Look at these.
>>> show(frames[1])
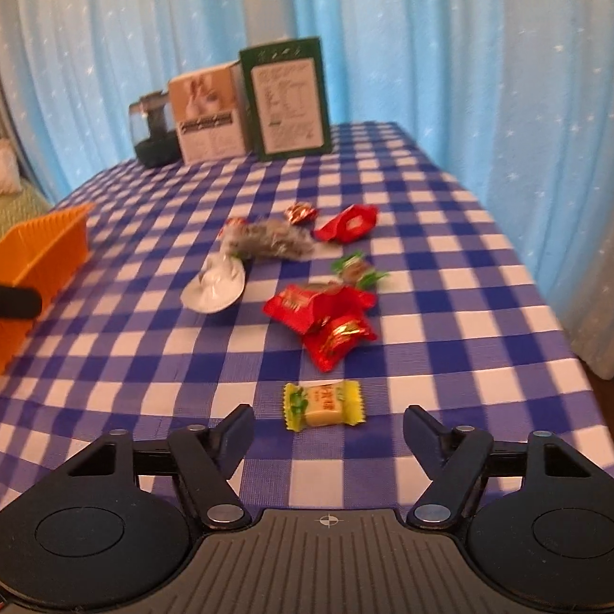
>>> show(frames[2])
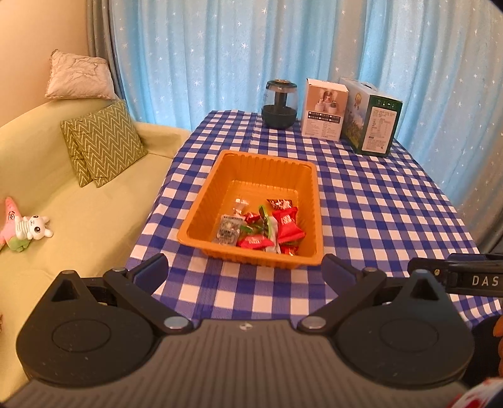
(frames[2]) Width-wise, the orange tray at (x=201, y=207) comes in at 9 inches.
